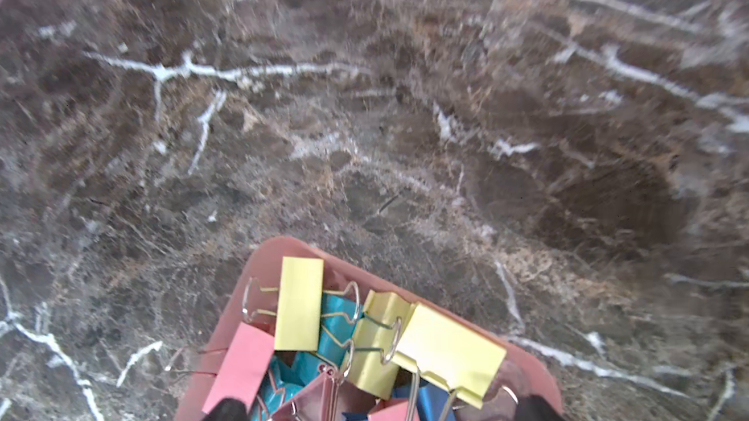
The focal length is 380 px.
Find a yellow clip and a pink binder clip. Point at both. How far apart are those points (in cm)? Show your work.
Yellow clip: at (457, 359), depth ≈ 19.8 cm
Pink binder clip: at (249, 356), depth ≈ 22.3 cm
Offset across the image ≈ 11.7 cm
Depth offset = 22.3 − 19.8 = 2.5 cm
Straight-line distance = √(offset across the image² + depth offset²) = √(11.7² + 2.5²) = 12.0 cm
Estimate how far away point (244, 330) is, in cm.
22.6
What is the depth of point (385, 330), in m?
0.214
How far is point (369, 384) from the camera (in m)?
0.206
